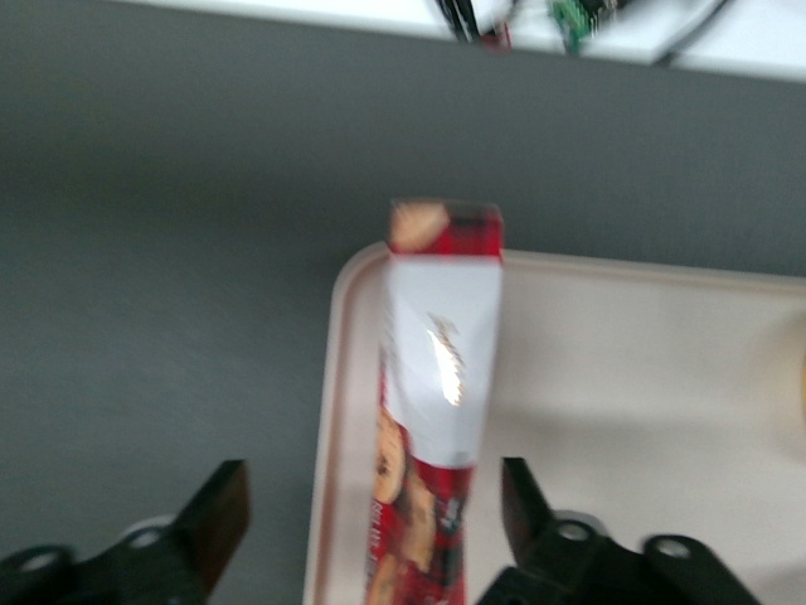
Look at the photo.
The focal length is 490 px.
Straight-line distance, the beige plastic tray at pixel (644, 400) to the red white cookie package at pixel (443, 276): 7 inches.
